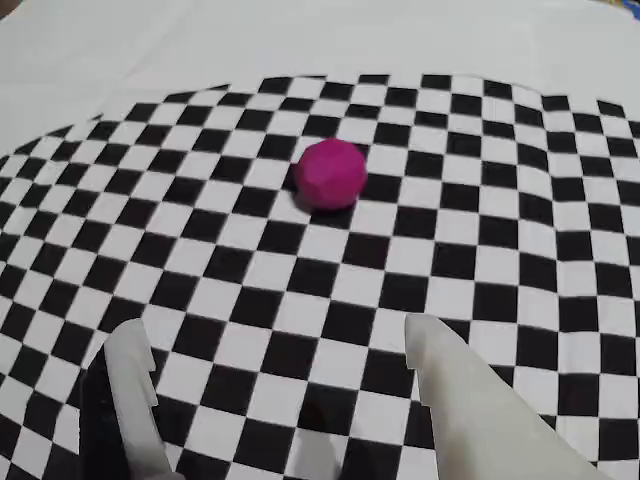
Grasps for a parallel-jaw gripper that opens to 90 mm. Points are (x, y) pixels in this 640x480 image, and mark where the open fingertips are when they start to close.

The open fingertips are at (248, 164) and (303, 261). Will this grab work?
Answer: No

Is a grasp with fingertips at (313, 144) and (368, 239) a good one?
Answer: Yes

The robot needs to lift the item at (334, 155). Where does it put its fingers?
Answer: [[273, 193], [388, 186]]

